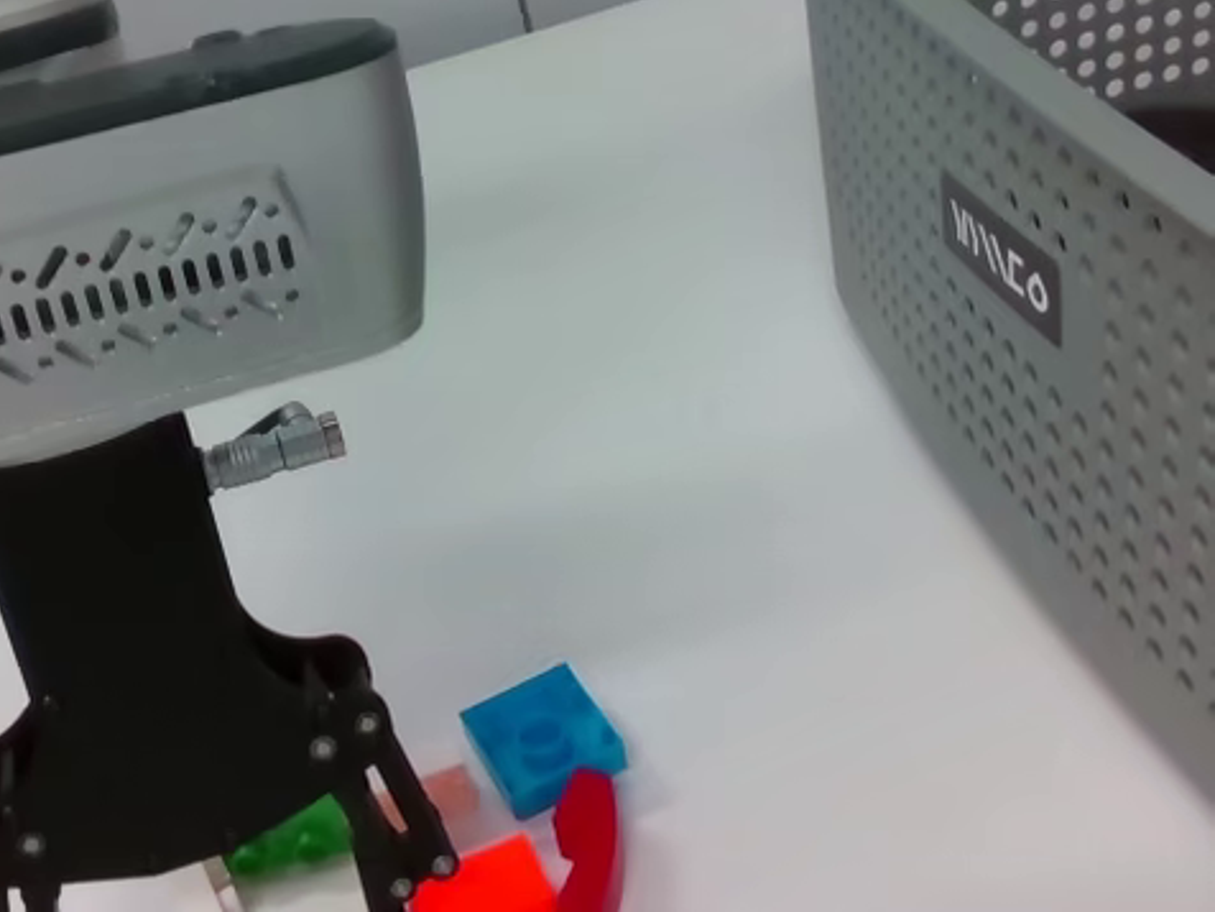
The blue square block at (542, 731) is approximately 0.031m in width.
